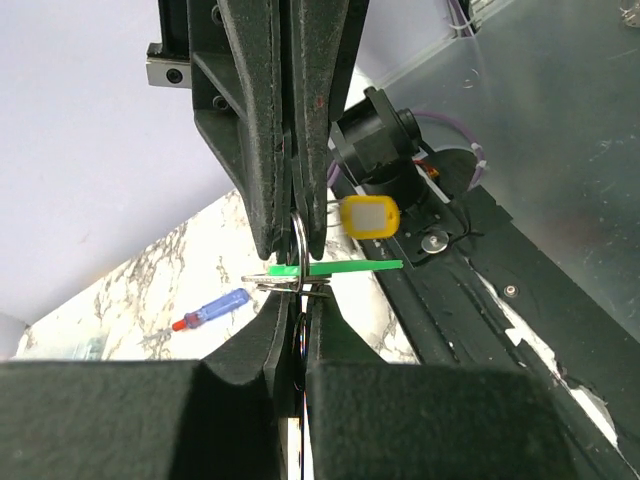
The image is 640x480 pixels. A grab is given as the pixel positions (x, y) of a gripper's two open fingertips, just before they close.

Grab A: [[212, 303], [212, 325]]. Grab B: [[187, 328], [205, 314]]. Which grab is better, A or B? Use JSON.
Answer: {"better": "A", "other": "too_narrow"}

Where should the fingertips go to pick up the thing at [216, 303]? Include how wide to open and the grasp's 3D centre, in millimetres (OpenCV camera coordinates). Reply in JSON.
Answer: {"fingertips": [[203, 302], [205, 333]], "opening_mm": 55, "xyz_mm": [-166, 101, 546]}

